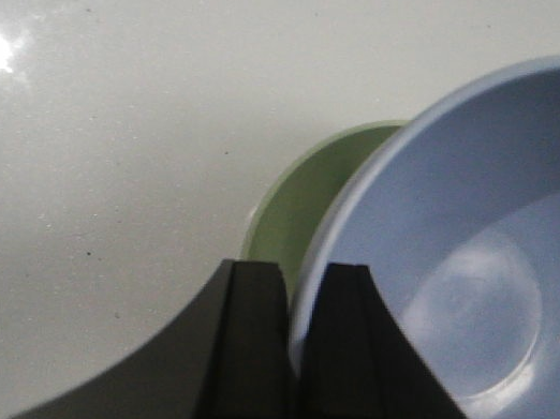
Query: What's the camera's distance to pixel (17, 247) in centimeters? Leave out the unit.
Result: 24.8
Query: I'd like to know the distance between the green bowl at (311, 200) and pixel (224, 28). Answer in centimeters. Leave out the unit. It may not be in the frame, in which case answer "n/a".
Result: 10.7
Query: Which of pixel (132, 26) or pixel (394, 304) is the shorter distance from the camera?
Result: pixel (394, 304)
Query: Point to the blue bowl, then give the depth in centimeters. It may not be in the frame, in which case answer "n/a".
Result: (488, 259), 15.9cm
